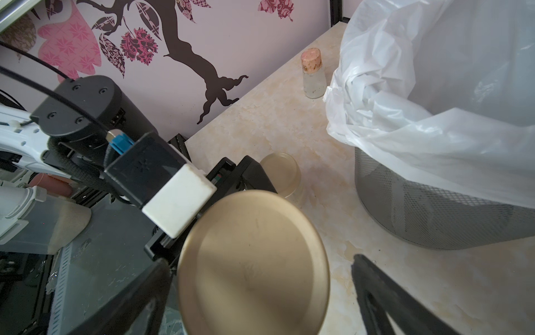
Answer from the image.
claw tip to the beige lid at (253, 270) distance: 0.6 centimetres
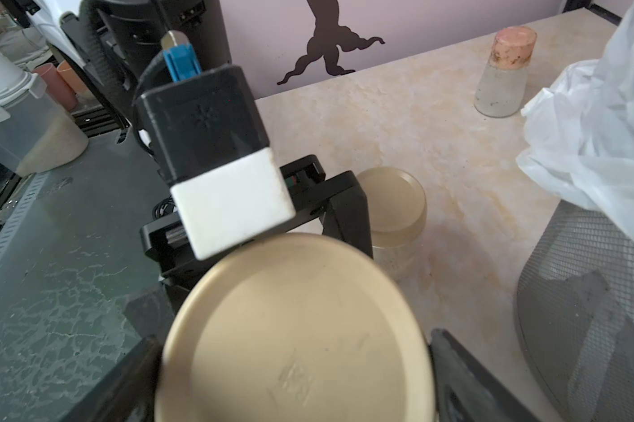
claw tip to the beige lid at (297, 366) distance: 0.7 centimetres
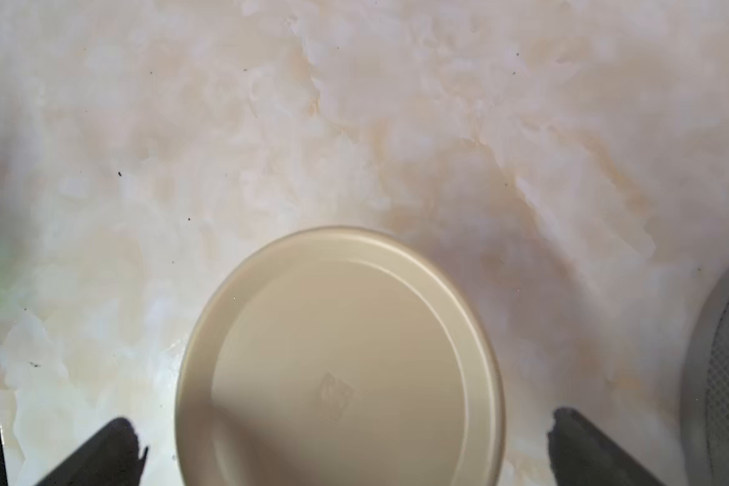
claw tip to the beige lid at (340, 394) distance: 0.9 centimetres
